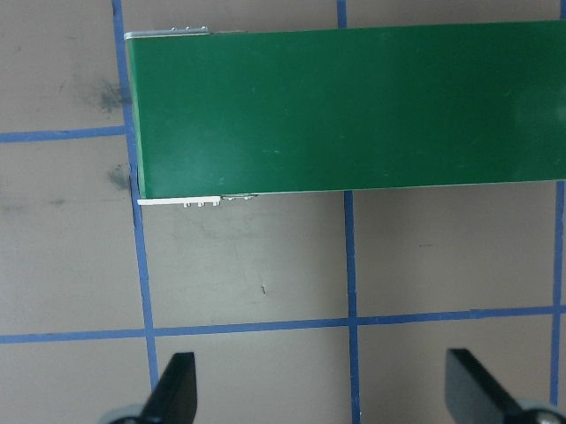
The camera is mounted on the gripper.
Depth check: which is nearer the camera, the point at <388, 39> or the point at <114, 287>?
Answer: point at <388, 39>
quick q: the point at <238, 234> farther from cam than the point at <443, 65>?
Answer: yes
What depth would a depth sensor at the camera report for the point at <498, 368>? (Unit: centimeters)
Answer: 48.7
